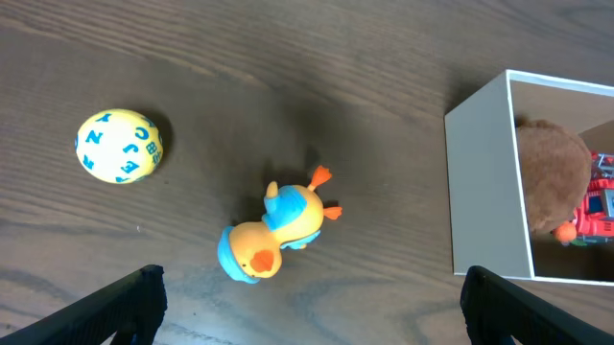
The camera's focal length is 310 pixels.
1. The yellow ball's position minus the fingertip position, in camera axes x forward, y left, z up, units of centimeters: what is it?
[15.2, 15.3, 5.8]
